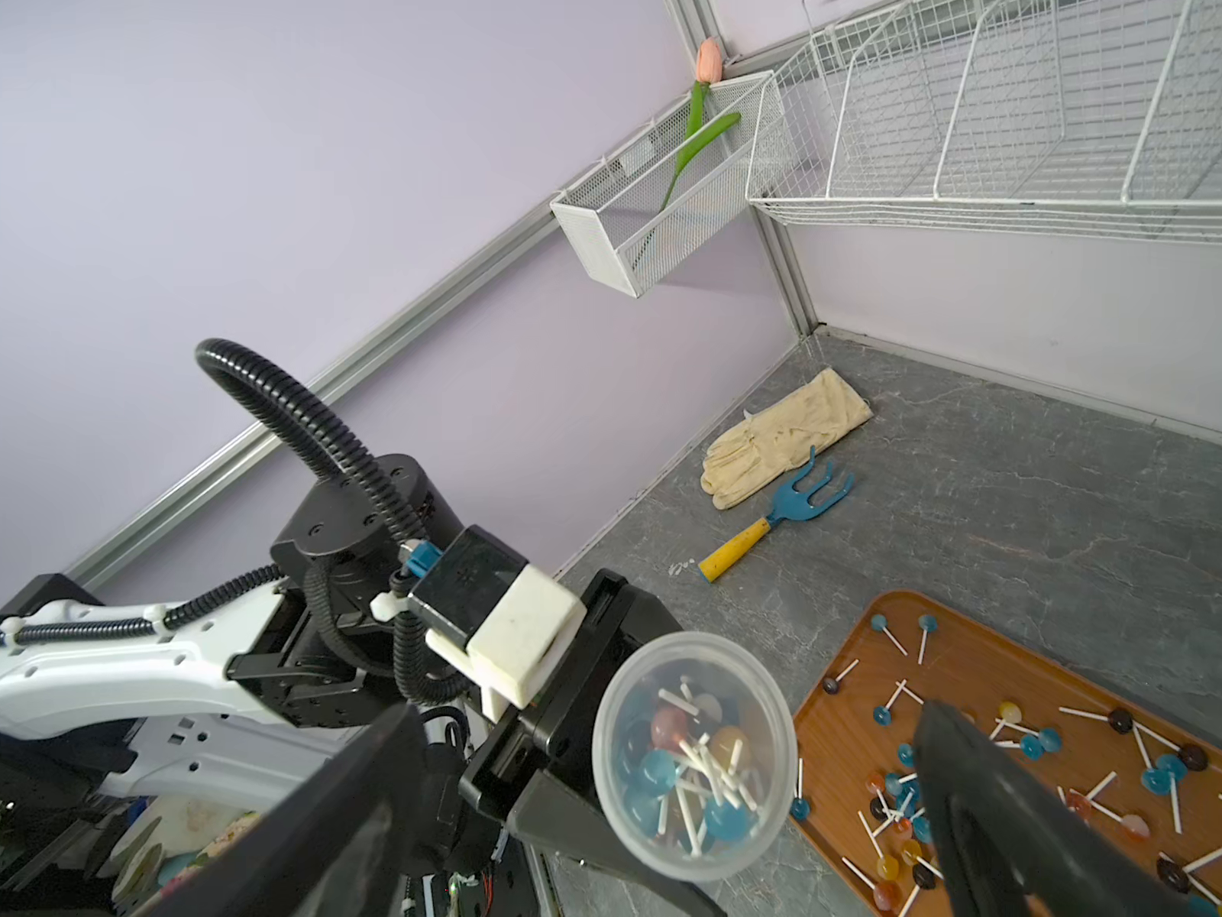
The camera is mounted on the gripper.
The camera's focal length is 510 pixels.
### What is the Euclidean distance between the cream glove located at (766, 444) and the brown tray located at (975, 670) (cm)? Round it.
37 centimetres.

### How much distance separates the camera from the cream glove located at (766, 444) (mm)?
734 millimetres.

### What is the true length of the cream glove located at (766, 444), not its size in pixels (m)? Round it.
0.24 metres.

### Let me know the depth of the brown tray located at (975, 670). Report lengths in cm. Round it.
44 centimetres.

